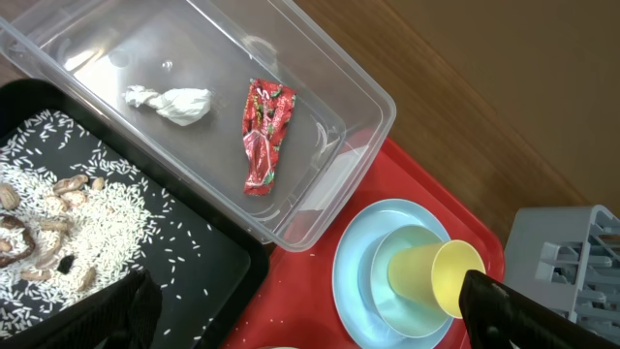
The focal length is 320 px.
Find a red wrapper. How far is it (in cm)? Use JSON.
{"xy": [269, 105], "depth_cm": 35.8}
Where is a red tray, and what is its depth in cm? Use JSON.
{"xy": [289, 319], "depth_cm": 33.2}
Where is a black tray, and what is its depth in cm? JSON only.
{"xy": [229, 269], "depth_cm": 31.9}
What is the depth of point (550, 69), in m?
0.49
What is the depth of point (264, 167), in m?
0.33
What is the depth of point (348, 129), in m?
0.39
